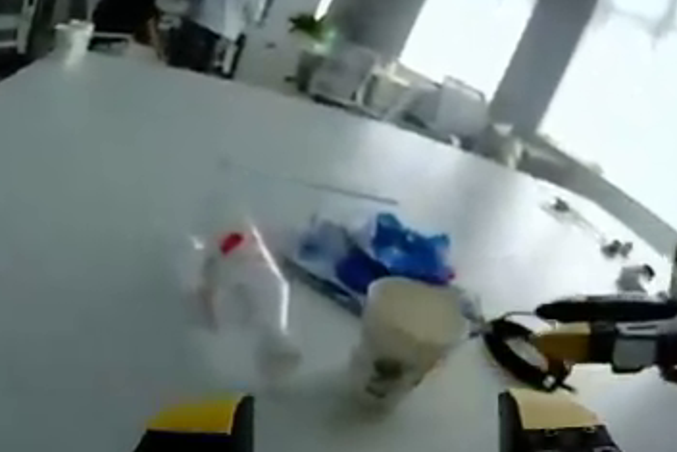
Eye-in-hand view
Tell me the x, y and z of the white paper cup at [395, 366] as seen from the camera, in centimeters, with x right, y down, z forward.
(1.9, 9.4, 25.9)
